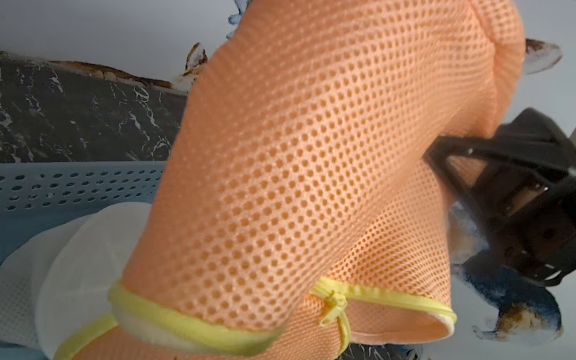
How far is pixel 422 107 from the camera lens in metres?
0.119

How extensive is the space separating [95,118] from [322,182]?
513 millimetres

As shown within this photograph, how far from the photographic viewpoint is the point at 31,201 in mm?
332

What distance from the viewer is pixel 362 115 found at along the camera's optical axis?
10.3 cm

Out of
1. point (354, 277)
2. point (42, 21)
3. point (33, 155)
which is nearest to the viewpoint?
point (354, 277)

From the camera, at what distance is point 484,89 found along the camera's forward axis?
149 millimetres

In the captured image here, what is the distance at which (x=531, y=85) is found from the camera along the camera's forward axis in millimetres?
591

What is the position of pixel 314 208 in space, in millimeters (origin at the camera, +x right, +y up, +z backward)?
(9, -9, -99)

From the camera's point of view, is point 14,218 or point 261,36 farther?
point 14,218

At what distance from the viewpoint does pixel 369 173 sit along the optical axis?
0.108m

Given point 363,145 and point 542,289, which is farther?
point 542,289

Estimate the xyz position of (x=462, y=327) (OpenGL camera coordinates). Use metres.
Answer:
(0.401, -0.318, -0.665)

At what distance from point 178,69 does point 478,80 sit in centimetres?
64.0

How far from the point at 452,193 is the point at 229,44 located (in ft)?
0.601

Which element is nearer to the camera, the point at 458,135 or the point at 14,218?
the point at 458,135

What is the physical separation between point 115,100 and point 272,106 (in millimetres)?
544

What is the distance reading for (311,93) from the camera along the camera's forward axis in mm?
97

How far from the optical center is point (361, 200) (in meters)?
0.108

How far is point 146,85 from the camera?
644 mm

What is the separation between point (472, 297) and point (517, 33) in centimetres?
67.4

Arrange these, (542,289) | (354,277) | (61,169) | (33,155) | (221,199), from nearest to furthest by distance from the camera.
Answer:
(221,199), (354,277), (61,169), (33,155), (542,289)

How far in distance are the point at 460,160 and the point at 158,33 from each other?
56.6 centimetres

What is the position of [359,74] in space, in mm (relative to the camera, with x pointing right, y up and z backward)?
(23, 31, -101)
